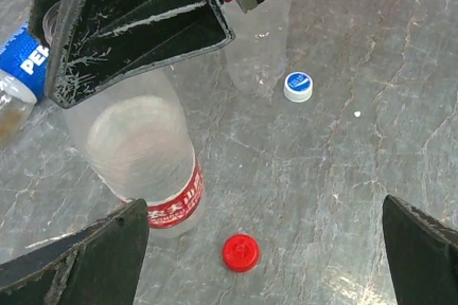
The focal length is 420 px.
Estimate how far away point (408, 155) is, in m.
0.418
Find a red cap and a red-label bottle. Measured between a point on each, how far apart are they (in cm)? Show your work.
Red cap: pixel (240, 253), depth ~ 35.7 cm
Red-label bottle: pixel (142, 147), depth ~ 23.2 cm
Offset in the image plane ~ 10.0 cm
Depth offset = 35.7 - 23.2 = 12.5 cm
Straight-line distance = sqrt(offset in the image plane**2 + depth offset**2) = sqrt(10.0**2 + 12.5**2) = 16.0 cm
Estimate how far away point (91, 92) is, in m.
0.177
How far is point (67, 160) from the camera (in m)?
0.410
